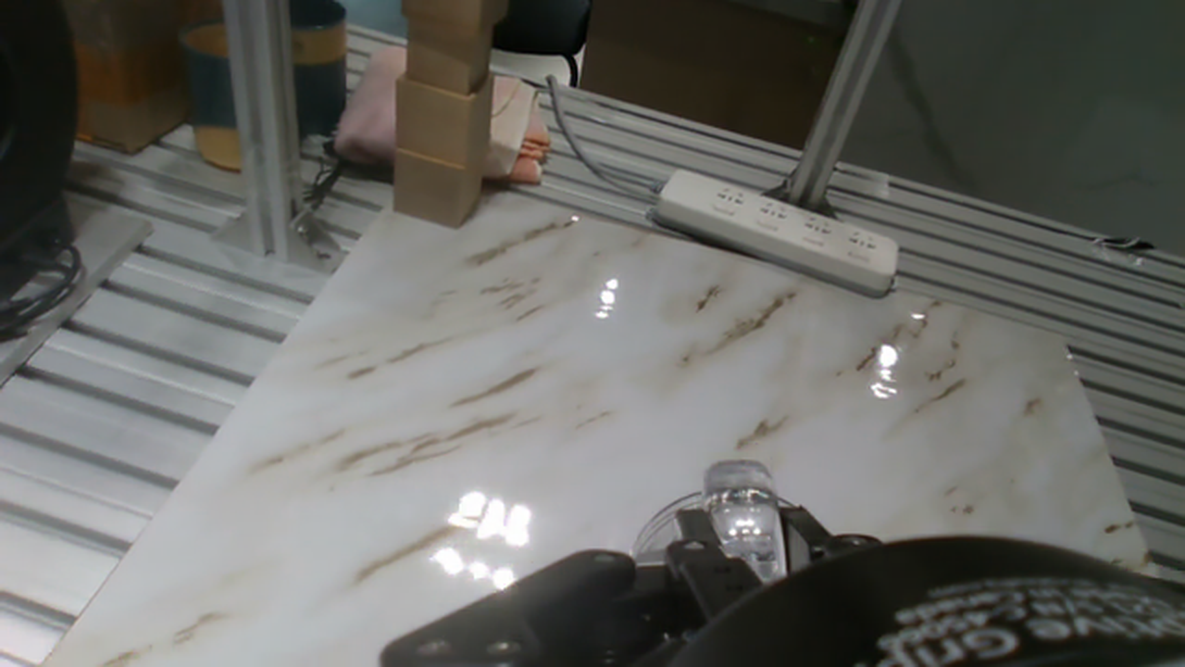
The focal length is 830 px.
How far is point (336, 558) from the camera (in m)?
0.457
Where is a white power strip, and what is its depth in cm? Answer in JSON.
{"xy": [821, 247], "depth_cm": 75.0}
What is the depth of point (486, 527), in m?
0.490
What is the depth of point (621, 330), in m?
0.649
